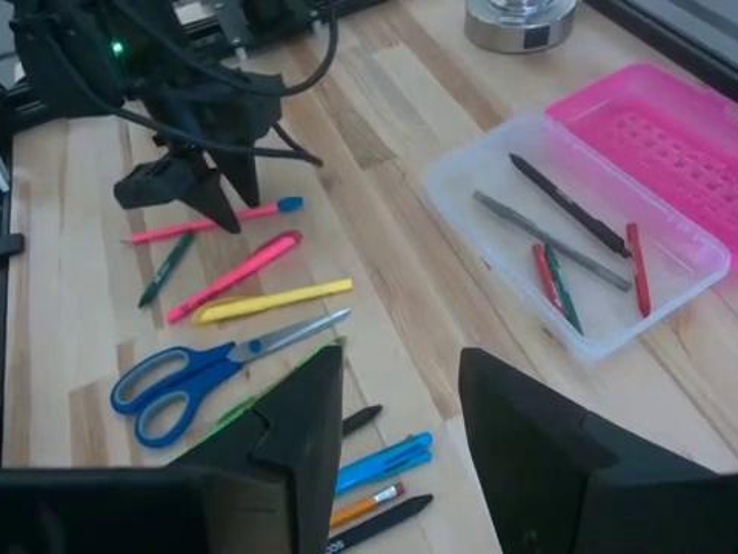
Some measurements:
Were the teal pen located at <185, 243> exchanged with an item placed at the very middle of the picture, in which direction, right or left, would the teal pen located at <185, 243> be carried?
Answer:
Right
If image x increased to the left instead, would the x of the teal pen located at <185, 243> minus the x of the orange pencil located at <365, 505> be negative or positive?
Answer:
Positive
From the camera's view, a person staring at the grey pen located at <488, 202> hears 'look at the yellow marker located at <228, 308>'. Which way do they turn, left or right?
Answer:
Left
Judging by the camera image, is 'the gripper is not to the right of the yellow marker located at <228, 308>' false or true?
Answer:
False
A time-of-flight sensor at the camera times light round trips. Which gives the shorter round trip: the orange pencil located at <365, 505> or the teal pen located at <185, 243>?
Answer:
The orange pencil
